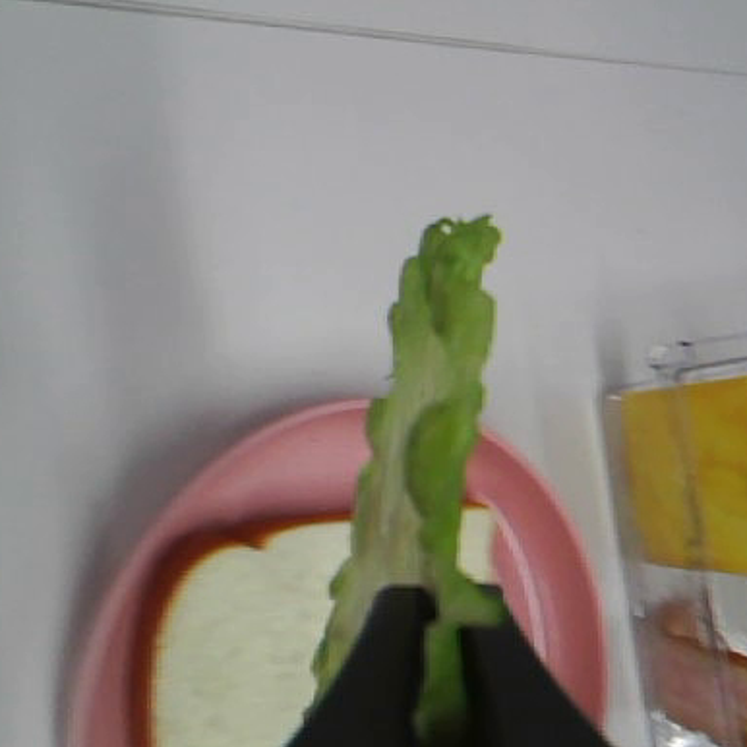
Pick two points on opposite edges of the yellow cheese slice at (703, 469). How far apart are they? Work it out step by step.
Real span ≈ 7.8 cm
Endpoints: (691, 384), (719, 570)
Span in the image = √((719 - 691)² + (570 - 384)²) = 188 px
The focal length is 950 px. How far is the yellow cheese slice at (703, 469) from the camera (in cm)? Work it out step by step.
Distance from the camera = focal length × real span / span in the image = 950 × 7.8 / 188 = 39.4 cm
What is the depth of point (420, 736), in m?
0.09
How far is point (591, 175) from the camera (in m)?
0.46
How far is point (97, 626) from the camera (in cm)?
28.0
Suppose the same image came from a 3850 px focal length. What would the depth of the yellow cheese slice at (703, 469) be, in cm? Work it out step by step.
Distance from the camera = focal length × real span / span in the image = 3850 × 7.8 / 188 = 159.7 cm
